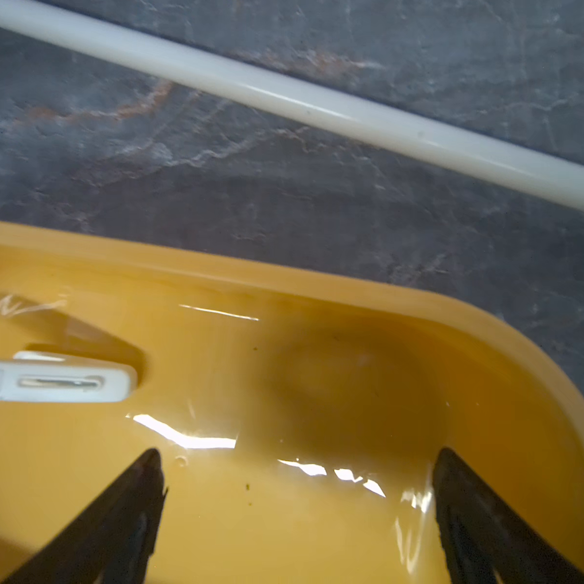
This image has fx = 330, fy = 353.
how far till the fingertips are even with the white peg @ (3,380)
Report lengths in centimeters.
The forward offset of the white peg @ (3,380) from the gripper's fingertips along the approach axis is 3.9 cm.
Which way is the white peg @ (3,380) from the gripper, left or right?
Aligning the TCP with the white peg @ (3,380) requires a shift to the left.
